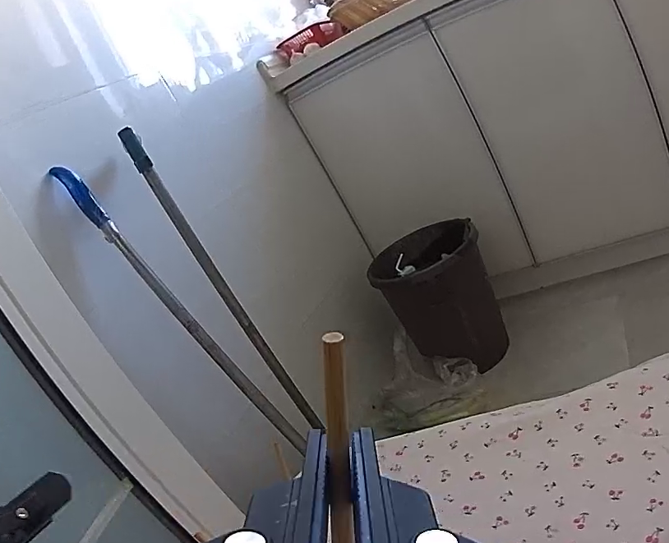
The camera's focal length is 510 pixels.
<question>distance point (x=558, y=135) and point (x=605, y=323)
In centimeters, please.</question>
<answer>42.9cm</answer>
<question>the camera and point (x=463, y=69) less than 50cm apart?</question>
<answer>no</answer>
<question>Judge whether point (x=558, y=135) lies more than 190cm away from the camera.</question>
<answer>no</answer>
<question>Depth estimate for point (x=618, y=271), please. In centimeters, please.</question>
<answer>I'd say 113.0cm.</answer>
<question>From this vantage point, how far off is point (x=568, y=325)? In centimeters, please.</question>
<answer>I'd say 107.4cm.</answer>
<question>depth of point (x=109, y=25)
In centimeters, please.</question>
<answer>The depth is 80.4cm.</answer>
